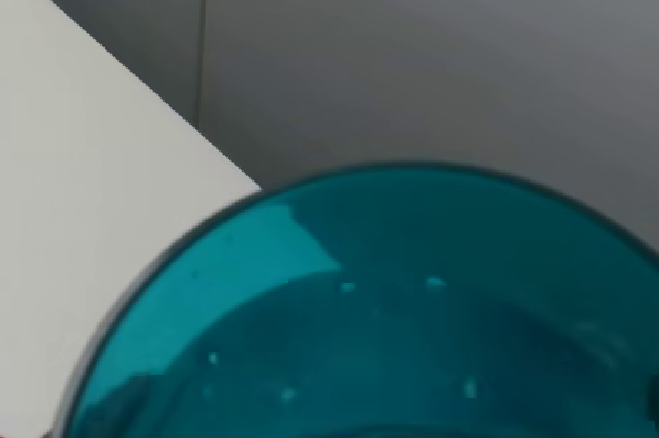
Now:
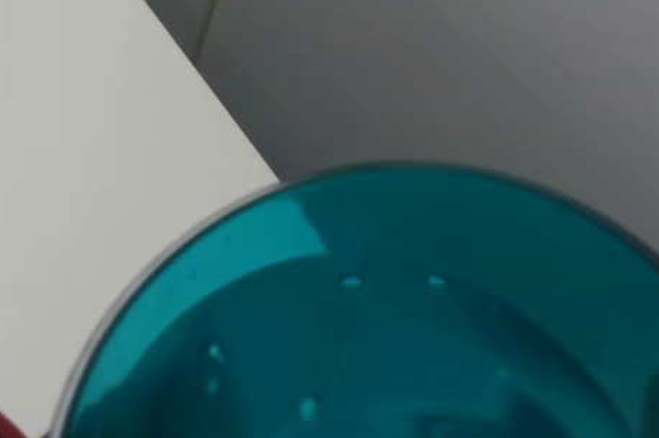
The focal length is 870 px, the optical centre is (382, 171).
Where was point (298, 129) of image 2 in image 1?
[305, 143]
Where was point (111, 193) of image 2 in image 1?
[120, 242]
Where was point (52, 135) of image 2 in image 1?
[57, 200]
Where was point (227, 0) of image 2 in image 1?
[213, 37]
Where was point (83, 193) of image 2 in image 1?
[95, 247]
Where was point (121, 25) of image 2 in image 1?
[103, 86]
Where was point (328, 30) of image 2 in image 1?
[309, 45]
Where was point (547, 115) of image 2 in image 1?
[523, 81]
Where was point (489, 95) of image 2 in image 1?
[466, 73]
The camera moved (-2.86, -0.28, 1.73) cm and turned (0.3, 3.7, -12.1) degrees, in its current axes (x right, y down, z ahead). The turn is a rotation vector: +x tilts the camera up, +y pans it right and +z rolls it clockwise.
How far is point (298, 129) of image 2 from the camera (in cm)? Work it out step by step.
In image 1: (305, 143)
Lens distortion: small
Corrected for the turn = (305, 143) rotated by (-0.3, -3.7, 12.1) degrees = (256, 126)
Parallax in x = 256 - 298 = -42 px
Pixels from centre = 256 - 382 = -126 px
Depth = (focal length * move right - pixels from centre * move ahead) / parallax = (870 * (-2.86) - (-126) * 1.73) / (-42) = (-2488.2 - (-217.98)) / (-42) = -2270.22 / (-42) = 54.1 cm
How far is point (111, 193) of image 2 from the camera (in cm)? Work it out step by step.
In image 1: (120, 242)
Lens distortion: small
Corrected for the turn = (120, 242) rotated by (-0.3, -3.7, 12.1) degrees = (48, 184)
Parallax in x = 48 - 111 = -63 px
Pixels from centre = 48 - 382 = -334 px
Depth = (focal length * move right - pixels from centre * move ahead) / parallax = (870 * (-2.86) - (-334) * 1.73) / (-63) = (-2488.2 - (-577.82)) / (-63) = -1910.38 / (-63) = 30.3 cm
